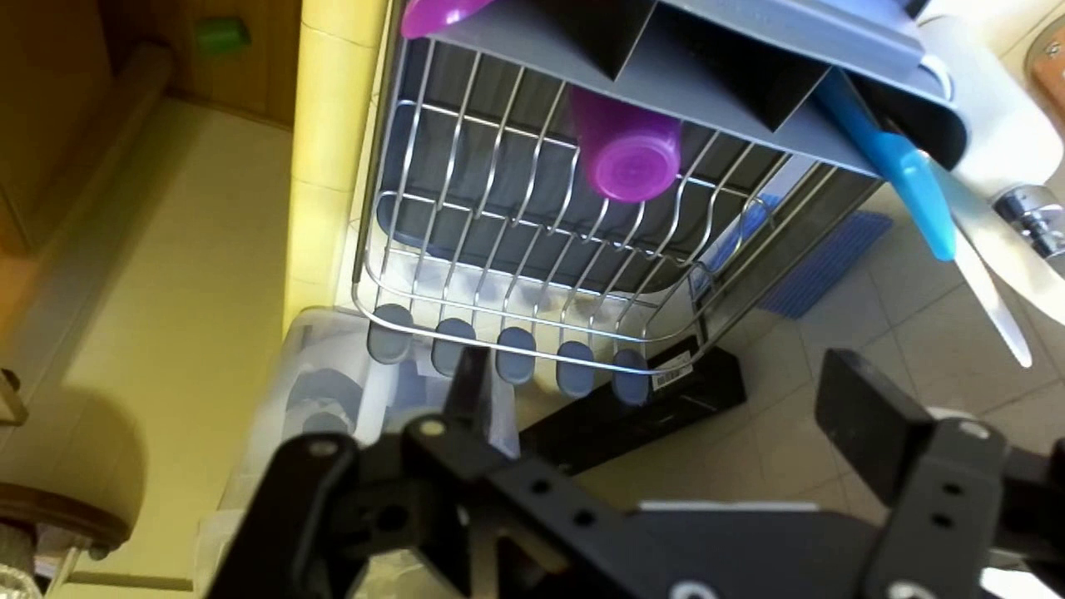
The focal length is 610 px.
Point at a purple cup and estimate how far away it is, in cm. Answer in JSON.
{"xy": [634, 158], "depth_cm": 35.7}
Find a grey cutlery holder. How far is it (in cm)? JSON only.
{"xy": [683, 91], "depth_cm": 32.3}
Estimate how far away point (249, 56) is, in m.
1.379
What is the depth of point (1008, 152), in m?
0.350
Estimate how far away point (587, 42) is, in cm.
31.7
